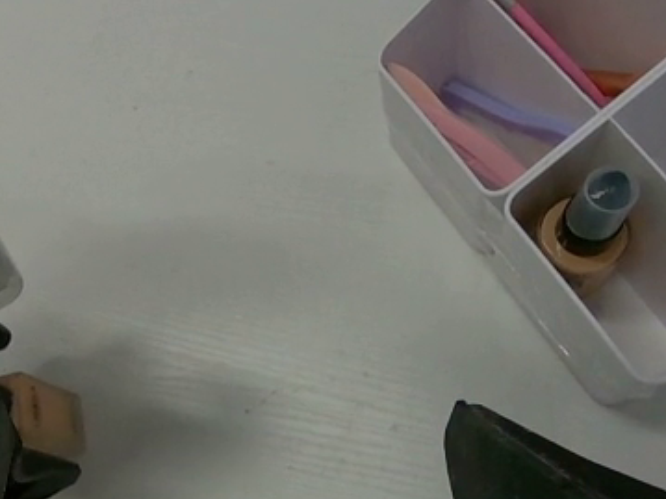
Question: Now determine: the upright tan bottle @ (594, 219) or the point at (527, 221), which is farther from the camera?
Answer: the point at (527, 221)

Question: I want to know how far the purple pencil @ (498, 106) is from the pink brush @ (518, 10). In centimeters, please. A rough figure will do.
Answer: 5 centimetres

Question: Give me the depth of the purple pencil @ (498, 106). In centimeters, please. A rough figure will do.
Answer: 38 centimetres

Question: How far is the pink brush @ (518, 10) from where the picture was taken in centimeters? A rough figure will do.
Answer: 34 centimetres

